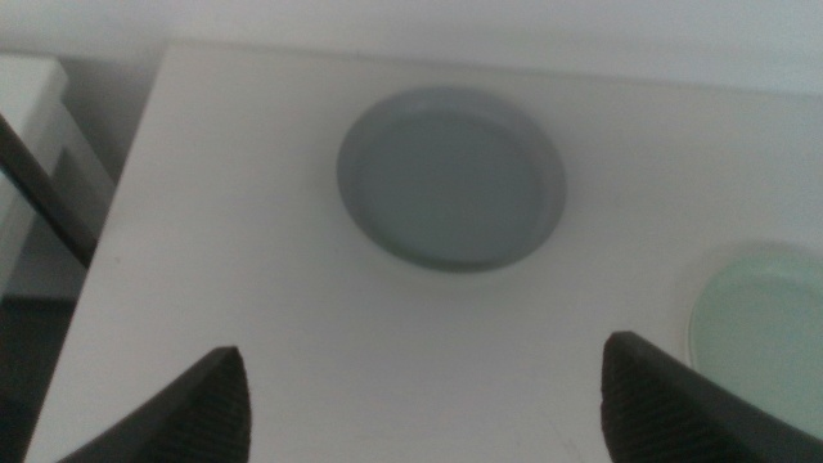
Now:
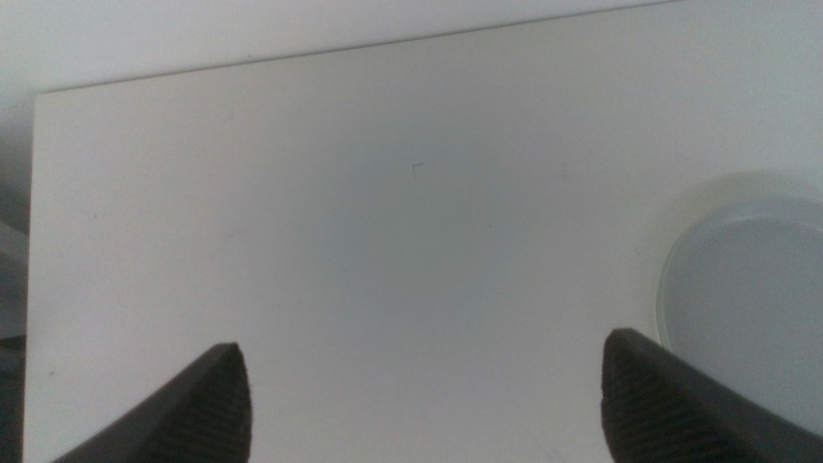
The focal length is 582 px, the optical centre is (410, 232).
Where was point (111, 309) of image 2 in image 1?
[185, 220]
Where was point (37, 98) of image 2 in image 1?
[171, 44]
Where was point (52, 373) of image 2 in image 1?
[118, 258]
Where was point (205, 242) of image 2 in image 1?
[281, 187]
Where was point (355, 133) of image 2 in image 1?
[433, 132]
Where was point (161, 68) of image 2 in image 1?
[281, 44]
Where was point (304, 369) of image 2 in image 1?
[341, 312]
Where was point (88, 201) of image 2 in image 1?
[190, 131]
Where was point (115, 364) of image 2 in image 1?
[176, 265]
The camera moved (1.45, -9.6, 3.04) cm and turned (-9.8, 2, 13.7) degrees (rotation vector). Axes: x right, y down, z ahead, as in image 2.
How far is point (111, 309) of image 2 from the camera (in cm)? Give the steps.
Same point in image 1: (185, 220)
Lens distortion: small
With the camera's turn undone = (185, 220) rotated by (9.8, -2, -13.7) degrees = (151, 177)
Parallax in y = 177 - 309 = -132 px
Pixels from centre = 177 - 232 = -55 px
Depth = (focal length * move down - pixels from centre * move ahead) / parallax = (582 * (-9.6) - (-55) * 3.04) / (-132) = (-5587.2 - (-167.2)) / (-132) = -5420 / (-132) = 41.1 cm
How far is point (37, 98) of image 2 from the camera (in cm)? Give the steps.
Same point in image 1: (171, 44)
Lens distortion: small
With the camera's turn undone = (171, 44) rotated by (9.8, -2, -13.7) degrees = (77, -5)
Parallax in y = -5 - 98 = -103 px
Pixels from centre = -5 - 232 = -237 px
Depth = (focal length * move down - pixels from centre * move ahead) / parallax = (582 * (-9.6) - (-237) * 3.04) / (-103) = (-5587.2 - (-720.48)) / (-103) = -4866.72 / (-103) = 47.2 cm
